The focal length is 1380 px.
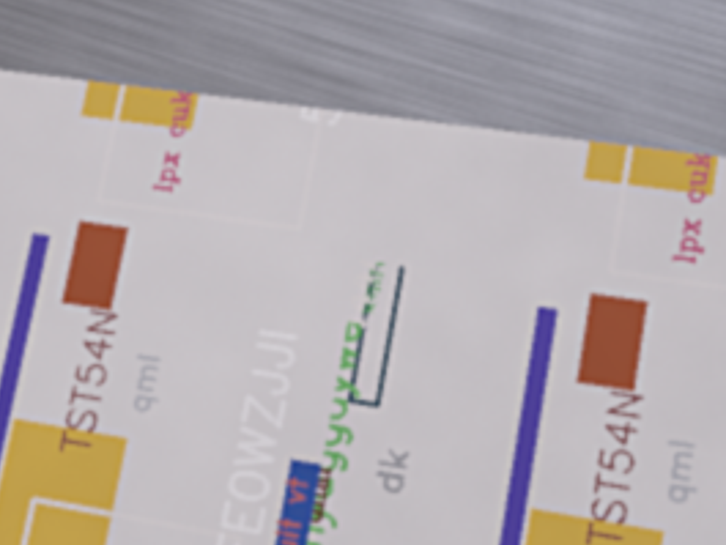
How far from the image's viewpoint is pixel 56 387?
0.889 feet

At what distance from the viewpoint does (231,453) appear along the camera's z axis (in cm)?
26.5

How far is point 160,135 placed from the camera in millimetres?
284

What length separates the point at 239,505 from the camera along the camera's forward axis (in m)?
0.26

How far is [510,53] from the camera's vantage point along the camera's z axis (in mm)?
284

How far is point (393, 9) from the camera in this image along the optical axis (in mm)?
289
